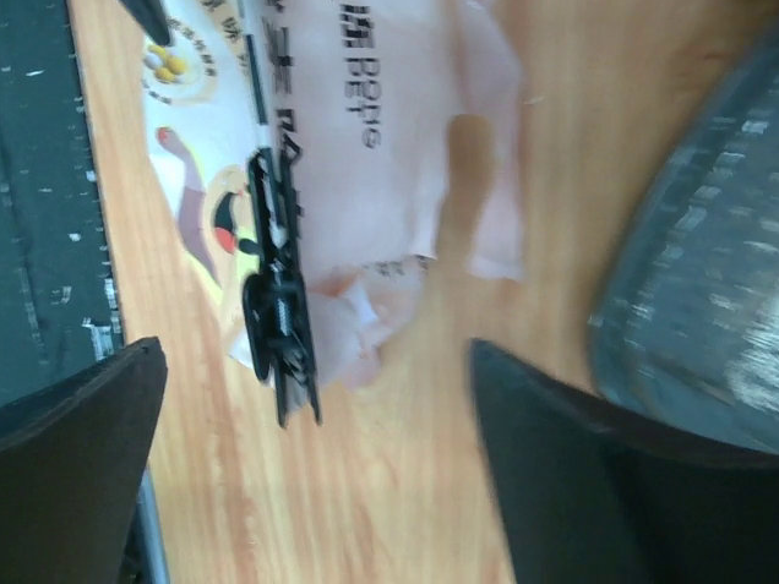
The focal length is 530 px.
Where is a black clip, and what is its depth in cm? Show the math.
Location: (273, 287)
Edge pixels: (242, 290), (304, 284)
Span in pixels = sqrt((304 - 242)**2 + (290 - 284)**2) = 62 px
True span ~ 2.1 cm
Depth = focal length * true span / span in pixels = 530 * 2.1 / 62 = 18.0 cm
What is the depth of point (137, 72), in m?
0.326
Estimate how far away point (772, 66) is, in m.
0.225
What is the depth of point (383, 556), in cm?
39.7
